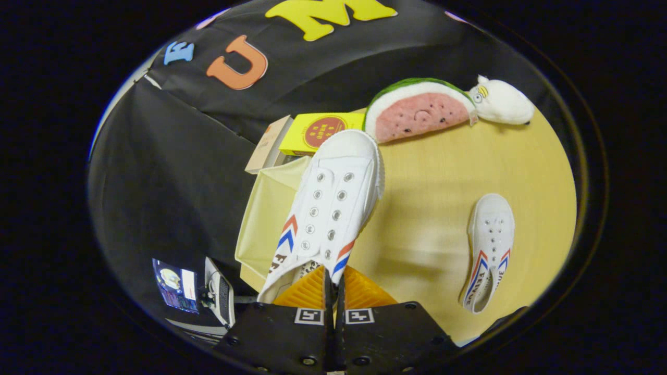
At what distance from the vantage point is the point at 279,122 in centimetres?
61.2

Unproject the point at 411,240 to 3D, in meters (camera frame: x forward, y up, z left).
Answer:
(0.292, -0.110, -0.143)

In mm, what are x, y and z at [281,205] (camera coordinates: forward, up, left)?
(465, -46, 163)

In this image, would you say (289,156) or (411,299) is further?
(289,156)

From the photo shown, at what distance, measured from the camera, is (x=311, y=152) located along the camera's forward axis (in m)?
0.459

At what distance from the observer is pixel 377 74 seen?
17.28 inches

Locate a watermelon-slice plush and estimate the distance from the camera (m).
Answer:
(417, 109), 0.297 m

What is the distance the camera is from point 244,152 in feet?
2.988

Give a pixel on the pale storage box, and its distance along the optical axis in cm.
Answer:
[263, 224], 40.7 cm

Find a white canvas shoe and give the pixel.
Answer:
(333, 200)

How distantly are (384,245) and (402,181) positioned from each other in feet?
0.546

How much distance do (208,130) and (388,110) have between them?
0.998m

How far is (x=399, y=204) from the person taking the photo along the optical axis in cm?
34.4

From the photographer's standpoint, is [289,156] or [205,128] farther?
[205,128]

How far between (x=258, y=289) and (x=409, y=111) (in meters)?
0.771

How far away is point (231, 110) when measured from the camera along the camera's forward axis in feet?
2.193

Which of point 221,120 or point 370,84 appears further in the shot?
point 221,120

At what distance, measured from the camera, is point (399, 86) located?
291 mm

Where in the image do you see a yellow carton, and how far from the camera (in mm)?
(318, 133), 472 mm

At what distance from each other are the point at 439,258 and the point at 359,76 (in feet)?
2.185

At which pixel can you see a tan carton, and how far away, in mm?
(268, 146), 558 mm

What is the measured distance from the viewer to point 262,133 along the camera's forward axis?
0.847 metres

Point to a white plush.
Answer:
(503, 101)
